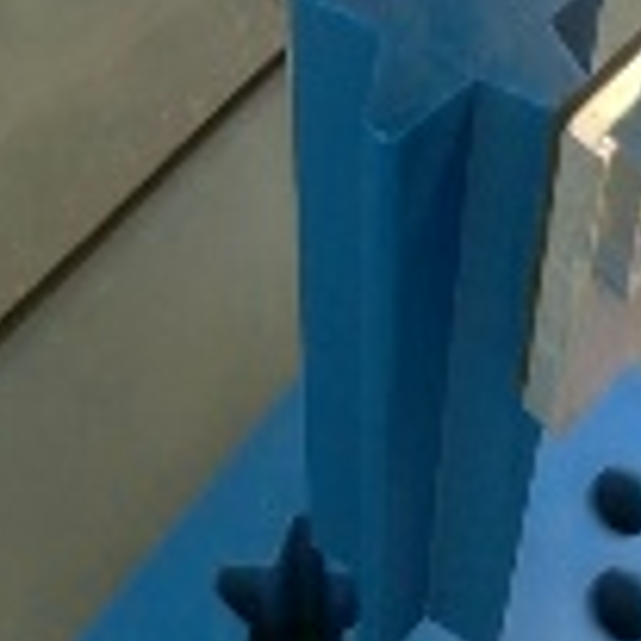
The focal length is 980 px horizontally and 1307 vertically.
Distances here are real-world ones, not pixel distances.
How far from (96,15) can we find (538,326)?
12.58 inches

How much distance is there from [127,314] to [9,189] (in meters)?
0.06

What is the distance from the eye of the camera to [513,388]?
0.14 m

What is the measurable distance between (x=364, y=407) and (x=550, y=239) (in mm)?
37

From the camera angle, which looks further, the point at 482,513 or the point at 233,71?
the point at 233,71

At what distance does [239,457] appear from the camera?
0.935ft

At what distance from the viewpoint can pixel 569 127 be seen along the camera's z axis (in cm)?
10.7

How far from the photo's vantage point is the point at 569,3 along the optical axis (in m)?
0.13

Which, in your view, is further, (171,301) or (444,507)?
(171,301)

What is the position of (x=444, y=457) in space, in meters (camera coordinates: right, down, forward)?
(0.020, 0.016, 0.154)

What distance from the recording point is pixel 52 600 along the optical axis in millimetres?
320

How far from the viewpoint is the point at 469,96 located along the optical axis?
0.12 m

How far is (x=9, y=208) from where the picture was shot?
380mm

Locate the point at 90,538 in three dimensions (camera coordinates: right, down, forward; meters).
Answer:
(-0.078, 0.056, 0.332)

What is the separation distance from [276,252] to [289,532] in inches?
5.69

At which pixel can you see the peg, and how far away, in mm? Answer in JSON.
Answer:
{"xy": [413, 301], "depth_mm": 129}

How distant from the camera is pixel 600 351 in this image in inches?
4.86

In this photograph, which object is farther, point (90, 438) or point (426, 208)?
point (90, 438)
